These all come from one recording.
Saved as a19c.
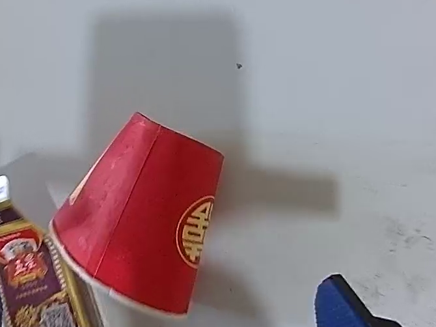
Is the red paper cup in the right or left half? left
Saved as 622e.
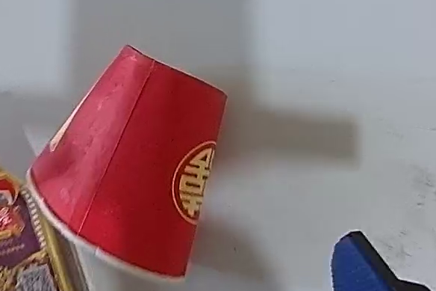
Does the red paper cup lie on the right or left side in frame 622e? left
